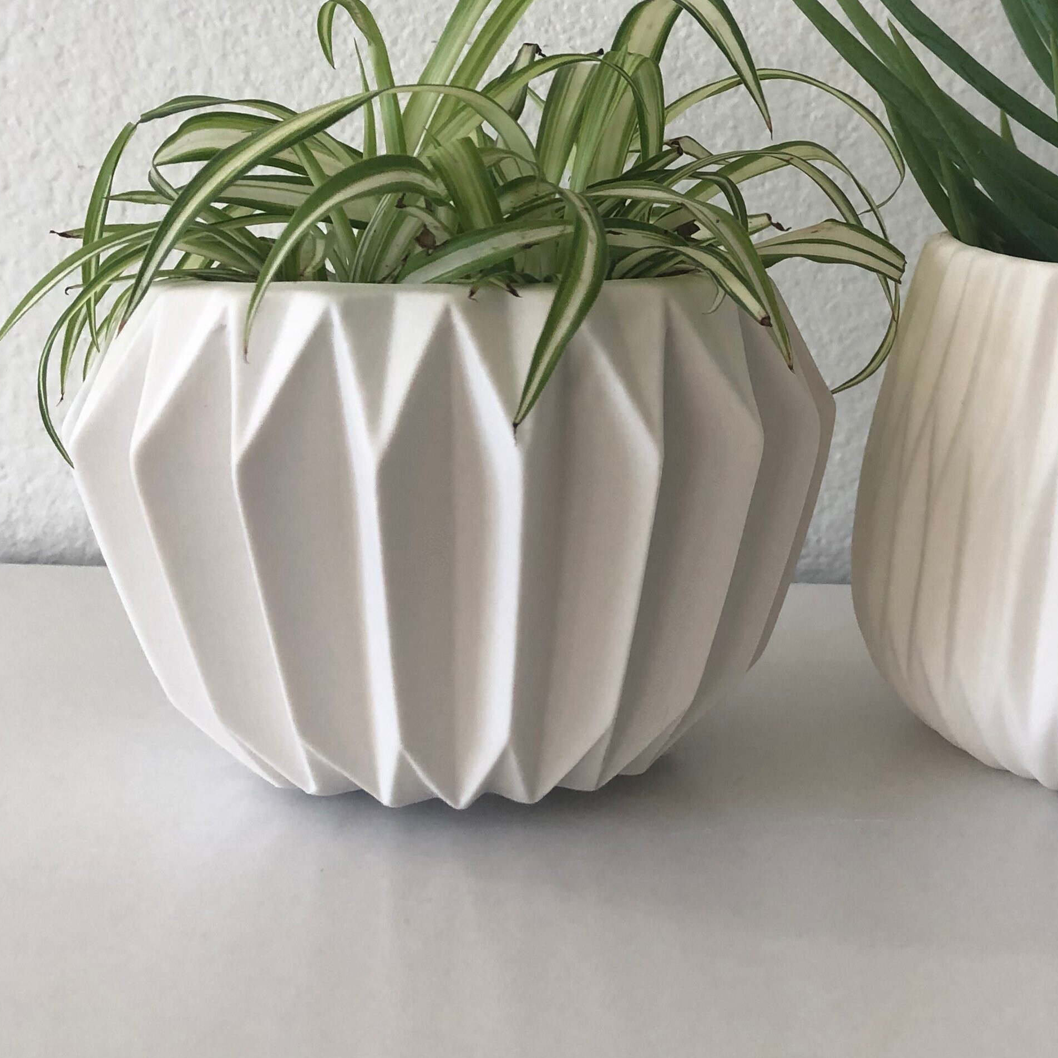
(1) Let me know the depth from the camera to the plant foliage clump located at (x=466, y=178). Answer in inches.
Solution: Roughly 18.3 inches
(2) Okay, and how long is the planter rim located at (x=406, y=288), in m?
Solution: Roughly 0.120 metres
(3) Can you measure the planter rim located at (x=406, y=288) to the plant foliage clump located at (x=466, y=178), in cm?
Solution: Roughly 3.3 centimetres
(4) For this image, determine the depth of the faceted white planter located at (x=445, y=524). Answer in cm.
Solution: Roughly 44.1 centimetres
